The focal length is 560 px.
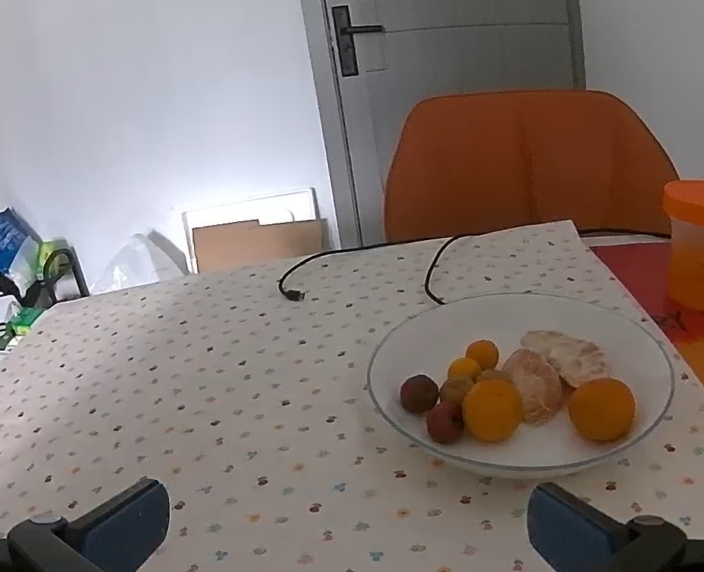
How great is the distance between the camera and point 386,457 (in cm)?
34.7

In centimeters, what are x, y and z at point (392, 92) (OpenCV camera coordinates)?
(13.1, -62.5, 173.1)

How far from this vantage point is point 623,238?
645 mm

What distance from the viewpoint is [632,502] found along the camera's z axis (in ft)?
0.903

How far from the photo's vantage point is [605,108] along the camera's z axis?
0.807 meters

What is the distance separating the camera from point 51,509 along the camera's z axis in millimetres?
335

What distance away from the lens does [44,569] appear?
0.210 feet

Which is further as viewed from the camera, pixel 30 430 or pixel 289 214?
pixel 289 214

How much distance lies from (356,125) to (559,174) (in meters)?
1.044

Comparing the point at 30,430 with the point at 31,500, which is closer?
the point at 31,500

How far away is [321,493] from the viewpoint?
1.066 ft

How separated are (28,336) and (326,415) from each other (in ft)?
1.492

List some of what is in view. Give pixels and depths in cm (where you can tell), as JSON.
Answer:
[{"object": "white plate", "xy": [622, 321], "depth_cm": 39.1}, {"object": "black cable", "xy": [333, 253]}, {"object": "orange chair", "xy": [524, 162], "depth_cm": 85.1}]

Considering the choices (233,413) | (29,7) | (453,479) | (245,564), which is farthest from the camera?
(29,7)

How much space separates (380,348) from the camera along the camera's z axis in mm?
400

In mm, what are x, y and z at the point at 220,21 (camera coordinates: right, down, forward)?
(-419, -872, 1656)

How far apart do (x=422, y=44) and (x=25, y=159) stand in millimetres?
1464

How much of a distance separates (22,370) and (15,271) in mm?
1471
